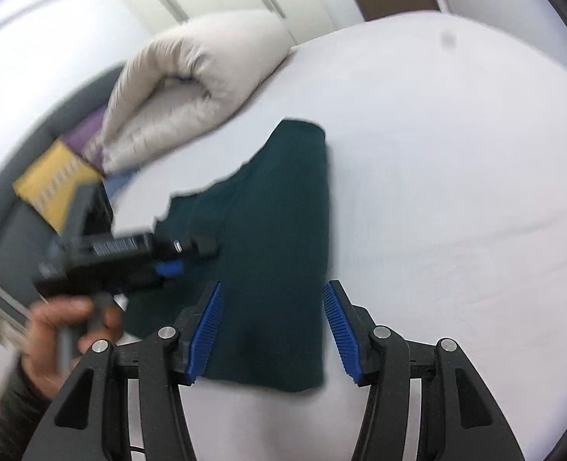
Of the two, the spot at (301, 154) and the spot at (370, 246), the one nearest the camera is the spot at (370, 246).
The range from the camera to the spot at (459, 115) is 0.232 m.
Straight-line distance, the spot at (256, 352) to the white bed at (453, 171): 0.266 m.
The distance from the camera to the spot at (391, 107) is 0.313 m.
